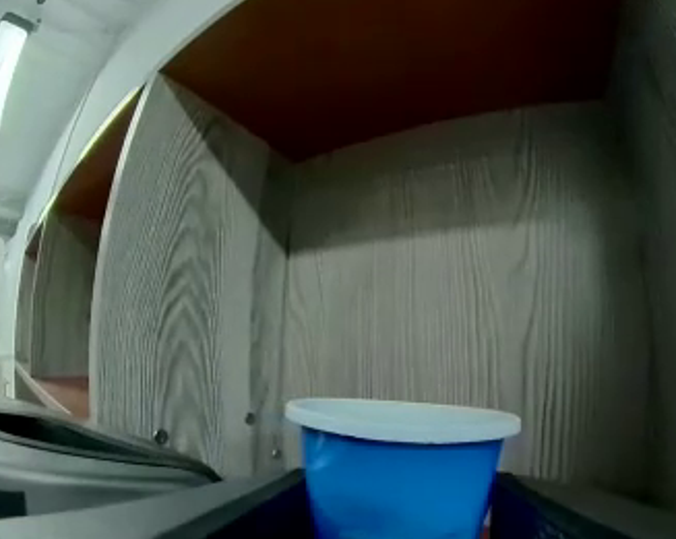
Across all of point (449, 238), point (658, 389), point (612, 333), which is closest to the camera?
point (658, 389)

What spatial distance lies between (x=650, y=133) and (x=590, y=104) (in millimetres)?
73

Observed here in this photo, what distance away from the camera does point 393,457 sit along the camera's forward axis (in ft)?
0.193

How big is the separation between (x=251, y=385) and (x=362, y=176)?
0.559 ft

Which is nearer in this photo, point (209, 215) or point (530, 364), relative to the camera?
point (530, 364)

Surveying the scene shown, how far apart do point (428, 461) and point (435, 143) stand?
204 mm

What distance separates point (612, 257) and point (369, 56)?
0.572ft

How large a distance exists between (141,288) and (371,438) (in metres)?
0.152

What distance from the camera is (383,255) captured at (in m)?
0.208

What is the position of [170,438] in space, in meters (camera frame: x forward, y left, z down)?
(0.154, 0.098, 0.089)

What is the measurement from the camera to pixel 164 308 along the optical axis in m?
0.169

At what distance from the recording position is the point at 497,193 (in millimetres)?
175

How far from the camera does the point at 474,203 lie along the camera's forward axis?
182 mm

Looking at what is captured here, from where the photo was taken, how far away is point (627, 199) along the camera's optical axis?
12.9cm

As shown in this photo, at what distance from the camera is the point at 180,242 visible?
0.184 m

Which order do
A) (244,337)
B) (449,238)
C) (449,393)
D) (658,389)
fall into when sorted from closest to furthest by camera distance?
(658,389), (449,393), (449,238), (244,337)

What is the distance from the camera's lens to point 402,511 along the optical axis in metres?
0.057

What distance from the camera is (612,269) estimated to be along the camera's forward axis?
12.7cm

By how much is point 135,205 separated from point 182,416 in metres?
0.118

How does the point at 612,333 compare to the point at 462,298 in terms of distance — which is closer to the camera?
the point at 612,333

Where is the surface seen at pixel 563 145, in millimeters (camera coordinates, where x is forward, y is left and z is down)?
(158, -132, -82)

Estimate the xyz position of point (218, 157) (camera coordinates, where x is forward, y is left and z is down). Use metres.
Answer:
(0.212, 0.082, -0.076)

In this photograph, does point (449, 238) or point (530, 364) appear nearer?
point (530, 364)
